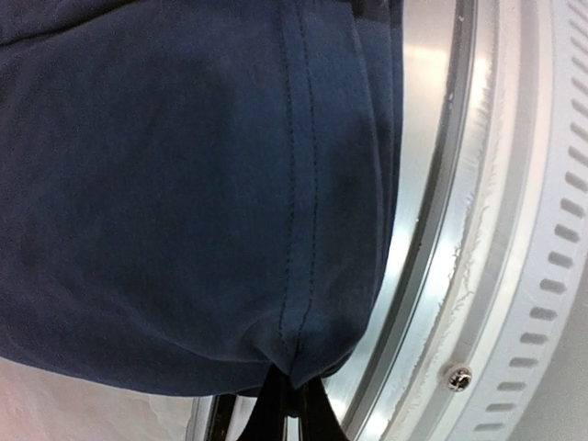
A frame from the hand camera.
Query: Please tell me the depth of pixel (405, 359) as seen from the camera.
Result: 95 millimeters.
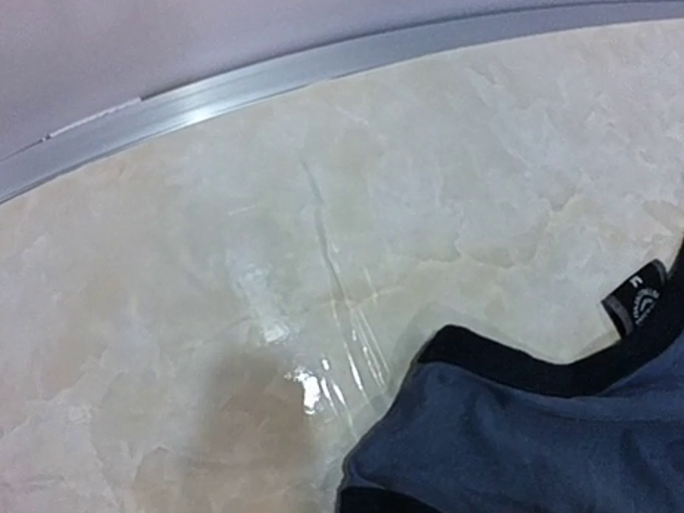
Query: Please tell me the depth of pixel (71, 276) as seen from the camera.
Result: 168 millimeters.
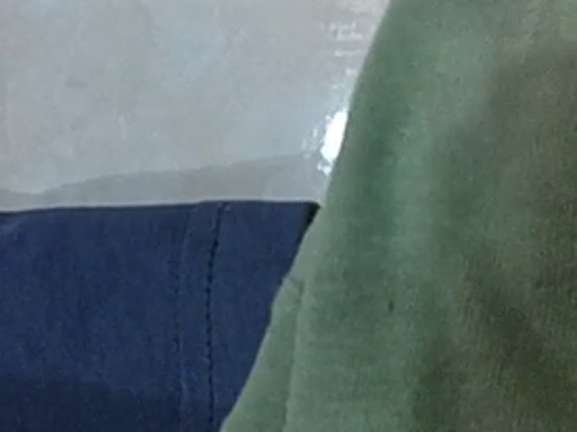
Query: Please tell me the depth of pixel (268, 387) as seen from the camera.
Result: 135 millimeters.
